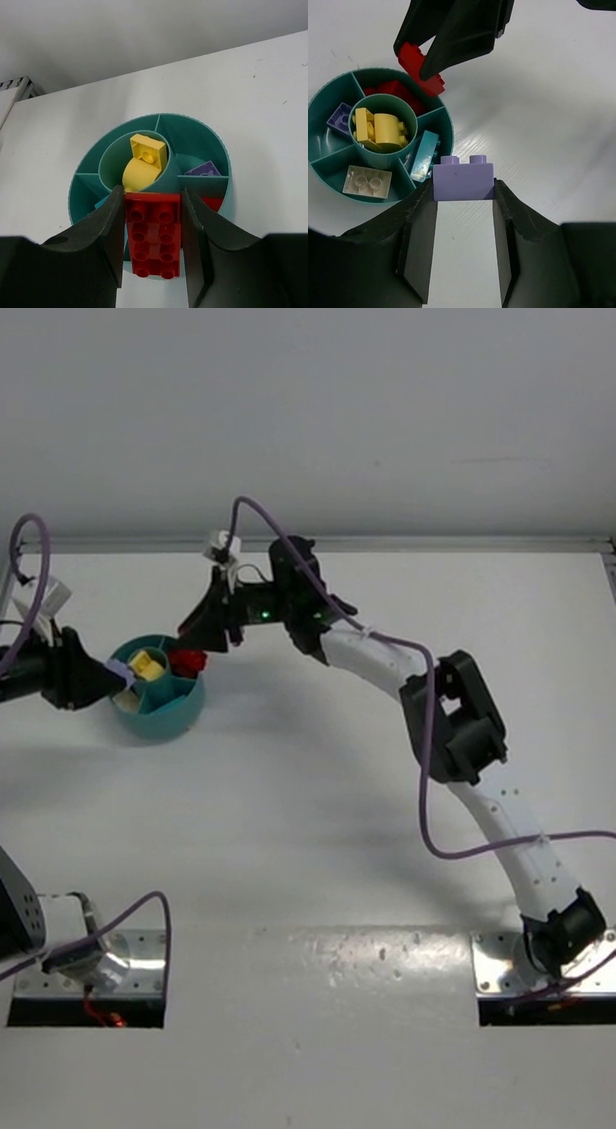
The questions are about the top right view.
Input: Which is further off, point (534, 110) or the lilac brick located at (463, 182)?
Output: point (534, 110)
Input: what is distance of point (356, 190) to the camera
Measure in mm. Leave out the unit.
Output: 283
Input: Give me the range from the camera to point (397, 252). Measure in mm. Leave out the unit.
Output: 73
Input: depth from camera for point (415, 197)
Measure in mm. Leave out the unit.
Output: 113
